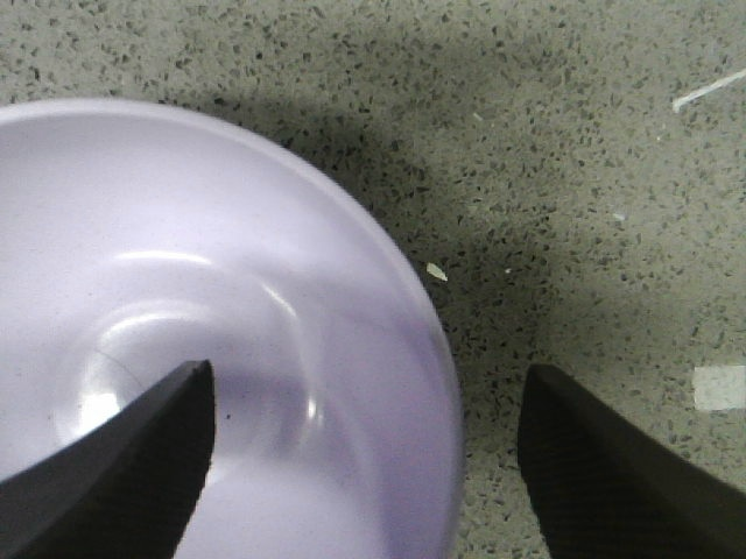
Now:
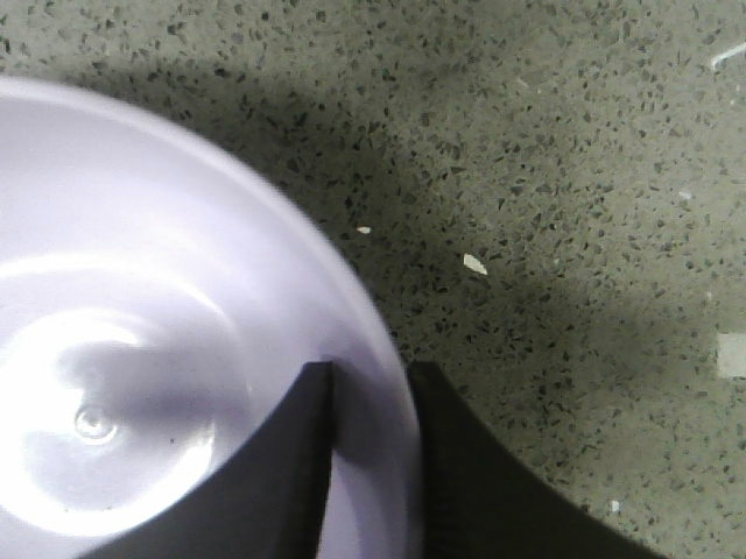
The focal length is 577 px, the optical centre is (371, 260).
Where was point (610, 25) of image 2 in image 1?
[553, 70]
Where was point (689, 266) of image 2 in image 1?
[623, 278]
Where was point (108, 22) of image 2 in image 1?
[125, 57]
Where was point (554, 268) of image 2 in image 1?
[505, 276]
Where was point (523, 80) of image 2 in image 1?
[479, 115]
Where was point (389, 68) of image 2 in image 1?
[364, 102]
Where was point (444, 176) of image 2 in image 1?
[411, 194]
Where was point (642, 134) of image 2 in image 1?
[581, 163]
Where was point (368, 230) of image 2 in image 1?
hidden
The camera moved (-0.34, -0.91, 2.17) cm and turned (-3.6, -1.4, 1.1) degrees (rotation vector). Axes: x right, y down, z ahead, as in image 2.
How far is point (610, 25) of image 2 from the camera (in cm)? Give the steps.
In image 1: (553, 70)
Lens distortion: small
Without the rotation = (553, 70) rotated by (3.6, 1.4, -1.1) degrees = (569, 23)
Parallax in x = 569 − 610 = -41 px
Pixels from centre = 569 − 371 = 198 px
Depth = (focal length × move right − pixels from centre × move ahead) ÷ parallax = (577 × (-0.34) − 198 × 2.17) ÷ (-41) = (-196.18 − 429.66) ÷ (-41) = -625.84 ÷ (-41) = 15.3 cm
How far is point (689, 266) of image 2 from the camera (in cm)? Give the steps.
In image 1: (623, 278)
Lens distortion: small
Without the rotation = (623, 278) rotated by (3.6, 1.4, -1.1) degrees = (640, 237)
Parallax in x = 640 − 689 = -49 px
Pixels from centre = 640 − 371 = 269 px
Depth = (focal length × move right − pixels from centre × move ahead) ÷ parallax = (577 × (-0.34) − 269 × 2.17) ÷ (-49) = (-196.18 − 583.73) ÷ (-49) = -779.91 ÷ (-49) = 15.9 cm
